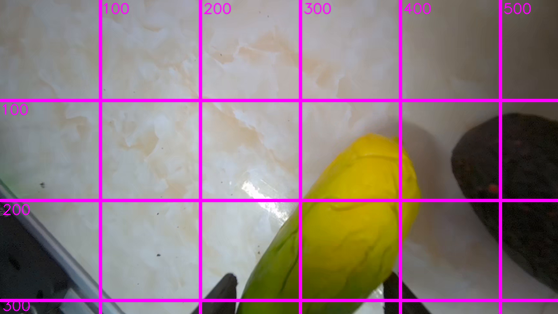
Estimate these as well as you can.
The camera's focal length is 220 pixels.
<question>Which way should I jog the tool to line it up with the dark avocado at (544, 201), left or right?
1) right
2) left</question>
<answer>1) right</answer>
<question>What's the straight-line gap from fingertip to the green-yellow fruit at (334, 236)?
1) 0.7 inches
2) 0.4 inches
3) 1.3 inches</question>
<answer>3) 1.3 inches</answer>
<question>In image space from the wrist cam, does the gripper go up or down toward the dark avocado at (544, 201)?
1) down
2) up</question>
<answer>2) up</answer>
